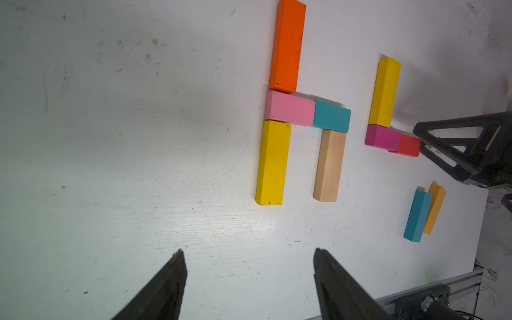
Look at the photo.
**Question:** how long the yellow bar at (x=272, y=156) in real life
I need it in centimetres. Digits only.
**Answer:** 8.8

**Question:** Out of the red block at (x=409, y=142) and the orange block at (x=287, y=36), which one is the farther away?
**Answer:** red block

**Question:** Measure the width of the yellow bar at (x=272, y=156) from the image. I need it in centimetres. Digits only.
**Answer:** 3.2

